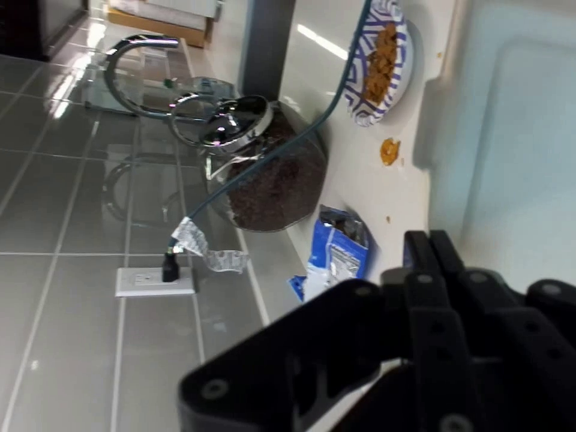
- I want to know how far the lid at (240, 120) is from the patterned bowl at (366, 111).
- approx 24.2 cm
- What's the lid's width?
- Close to 12.5 cm.
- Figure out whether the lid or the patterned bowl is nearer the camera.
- The nearer one is the patterned bowl.
